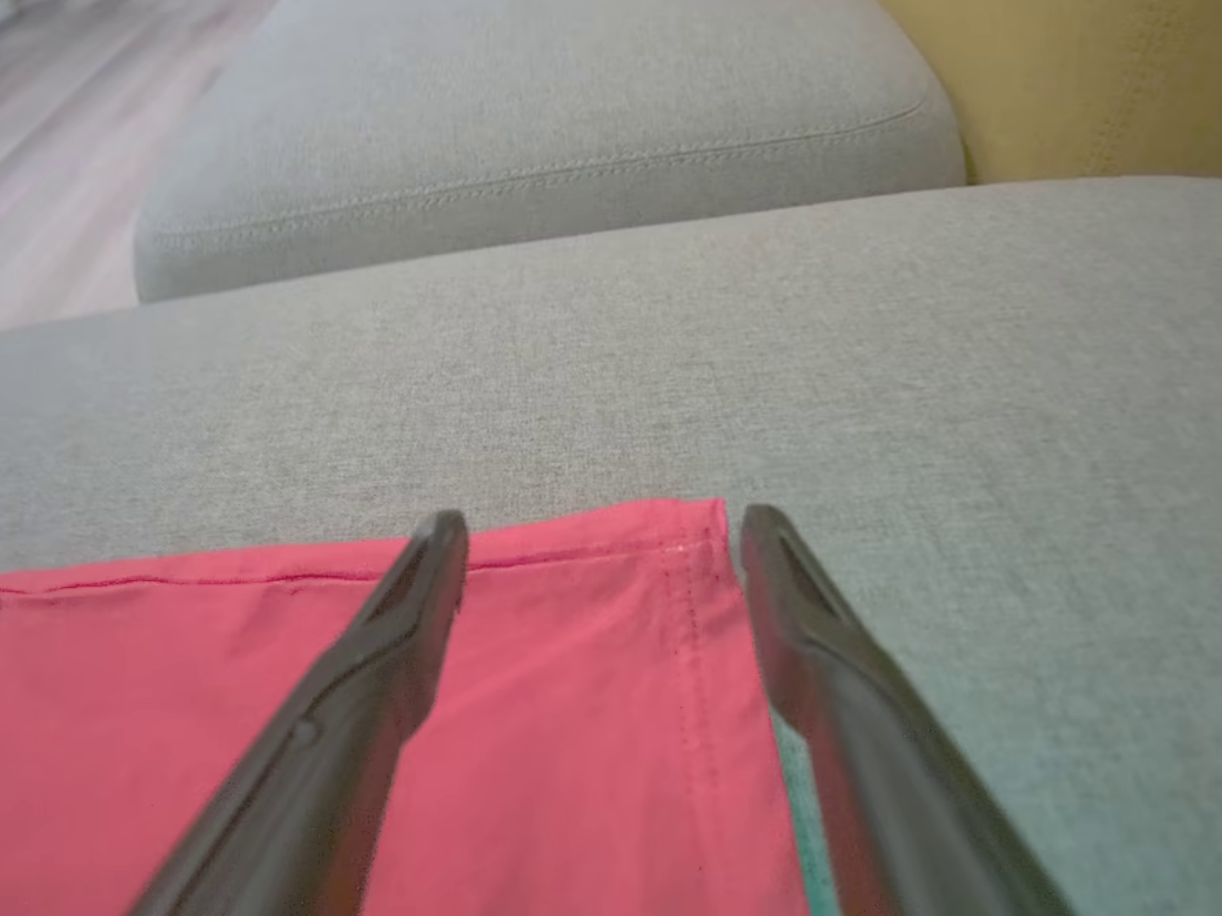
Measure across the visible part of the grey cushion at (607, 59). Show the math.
Real span ≈ 49.1 cm
Endpoints: (191, 120), (890, 19)
Span in pixels = √((890 - 191)² + (120 - 19)²) = 706 px
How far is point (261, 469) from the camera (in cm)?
19.8
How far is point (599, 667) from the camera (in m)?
0.145
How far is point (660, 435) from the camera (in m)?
0.189
